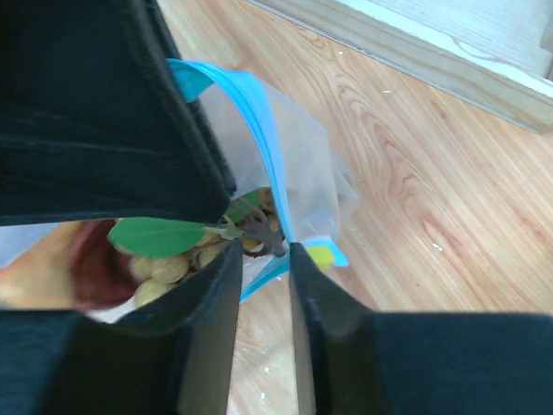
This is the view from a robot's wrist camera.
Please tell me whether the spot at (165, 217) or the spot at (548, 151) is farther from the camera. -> the spot at (548, 151)
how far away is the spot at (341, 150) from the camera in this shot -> 35.4 cm
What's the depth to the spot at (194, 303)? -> 8.5 cm
